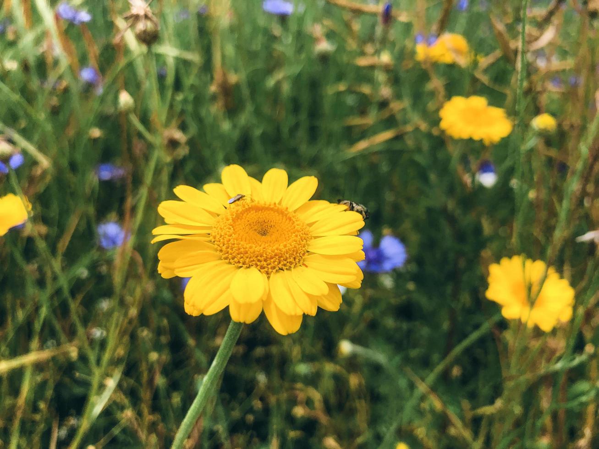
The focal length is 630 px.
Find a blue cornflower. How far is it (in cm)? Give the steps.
Location: (382, 254)
Edge pixels: (364, 251), (407, 256)
Apparent span = √((407 - 364)² + (256 - 251)²) = 43 px
Physical span ≈ 1.3 cm
Distance from the camera = focal length × physical span / apparent span = 630 × 1.3 / 43 = 19.0 cm
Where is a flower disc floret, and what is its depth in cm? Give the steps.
Location: (261, 236)
Edge pixels: (212, 228), (306, 245)
Apparent span = √((306 - 212)² + (245 - 228)²) = 96 px
Physical span ≈ 1.8 cm
Distance from the camera = focal length × physical span / apparent span = 630 × 1.8 / 96 = 11.8 cm
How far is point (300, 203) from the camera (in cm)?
12.8
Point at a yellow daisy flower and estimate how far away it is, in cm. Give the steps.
Location: (261, 248)
Edge pixels: (152, 232), (363, 259)
Apparent span = √((363 - 152)² + (259 - 232)²) = 213 px
Physical span ≈ 3.9 cm
Distance from the camera = focal length × physical span / apparent span = 630 × 3.9 / 213 = 11.5 cm
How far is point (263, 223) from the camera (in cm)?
12.2
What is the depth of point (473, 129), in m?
0.208
